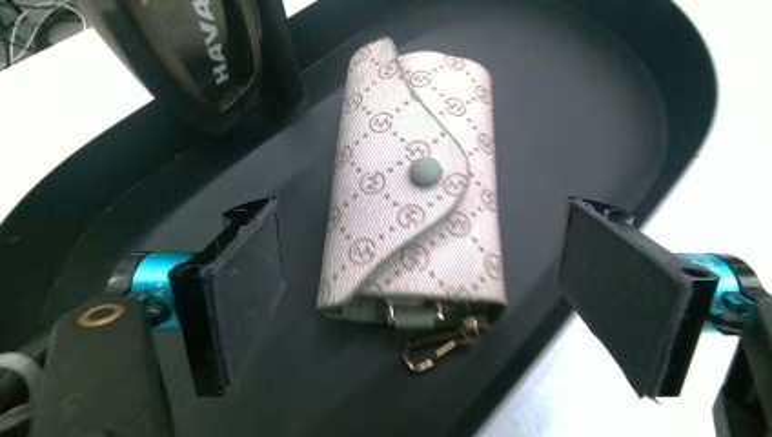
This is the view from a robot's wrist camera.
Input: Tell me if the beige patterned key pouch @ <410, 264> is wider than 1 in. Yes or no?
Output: yes
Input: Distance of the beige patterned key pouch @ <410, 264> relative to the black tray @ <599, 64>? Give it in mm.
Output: The black tray @ <599, 64> and the beige patterned key pouch @ <410, 264> are 150 mm apart.
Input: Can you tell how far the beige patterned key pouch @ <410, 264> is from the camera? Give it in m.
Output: The beige patterned key pouch @ <410, 264> sits 0.122 m from the camera.
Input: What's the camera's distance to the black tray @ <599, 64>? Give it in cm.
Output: From the lens, the black tray @ <599, 64> is about 19.2 cm away.
